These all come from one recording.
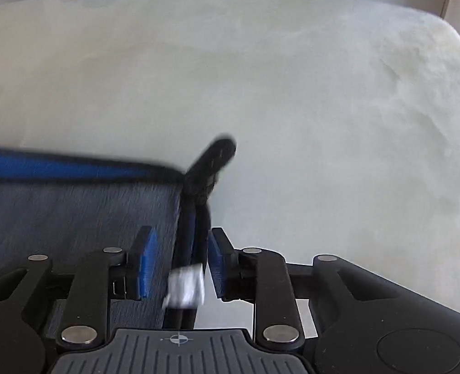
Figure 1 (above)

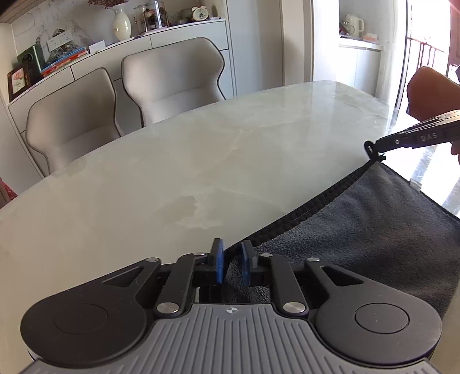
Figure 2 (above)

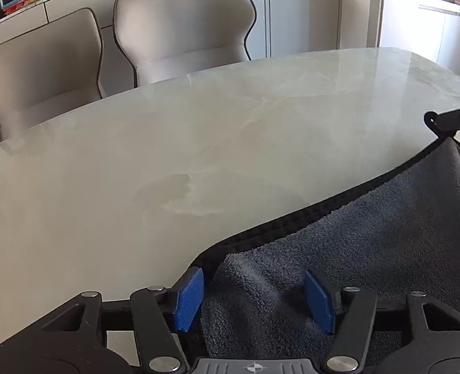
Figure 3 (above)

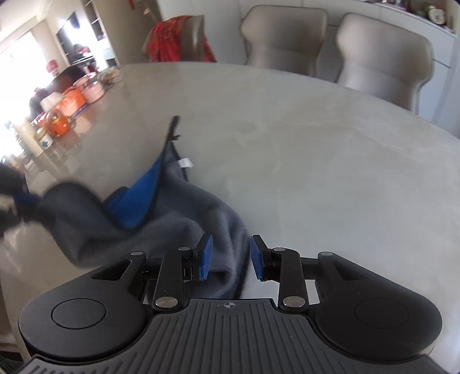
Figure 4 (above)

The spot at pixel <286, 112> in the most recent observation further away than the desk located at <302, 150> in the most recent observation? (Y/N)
Y
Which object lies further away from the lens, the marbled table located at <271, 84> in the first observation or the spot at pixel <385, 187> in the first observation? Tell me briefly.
The marbled table located at <271, 84> in the first observation sits farther back.
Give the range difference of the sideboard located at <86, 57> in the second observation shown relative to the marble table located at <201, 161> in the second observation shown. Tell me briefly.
The gap is 16.2 in.
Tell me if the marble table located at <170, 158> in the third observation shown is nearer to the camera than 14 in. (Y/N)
Y
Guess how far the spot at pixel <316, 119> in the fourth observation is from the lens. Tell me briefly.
14.6 in.
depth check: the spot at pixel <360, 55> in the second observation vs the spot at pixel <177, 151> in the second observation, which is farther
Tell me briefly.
The spot at pixel <360, 55> in the second observation is deeper.
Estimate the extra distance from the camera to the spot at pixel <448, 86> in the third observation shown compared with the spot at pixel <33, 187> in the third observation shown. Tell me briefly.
My estimate is 4.6 in.
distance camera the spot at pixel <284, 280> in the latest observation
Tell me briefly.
Roughly 2.7 in from the viewpoint.
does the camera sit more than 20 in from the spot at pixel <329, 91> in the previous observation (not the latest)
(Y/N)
N
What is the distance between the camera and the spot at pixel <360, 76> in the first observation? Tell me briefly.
Close to 11.8 in.
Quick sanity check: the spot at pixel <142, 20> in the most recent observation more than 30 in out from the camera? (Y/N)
Y
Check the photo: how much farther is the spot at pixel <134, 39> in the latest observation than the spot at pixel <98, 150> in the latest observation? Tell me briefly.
It's 69.2 in farther away.
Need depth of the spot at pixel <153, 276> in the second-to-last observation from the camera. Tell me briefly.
7.3 in.
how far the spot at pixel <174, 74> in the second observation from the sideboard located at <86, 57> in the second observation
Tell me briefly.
That's roughly 18.8 in.
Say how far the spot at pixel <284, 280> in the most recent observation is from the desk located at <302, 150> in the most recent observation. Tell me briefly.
About 11.6 in.
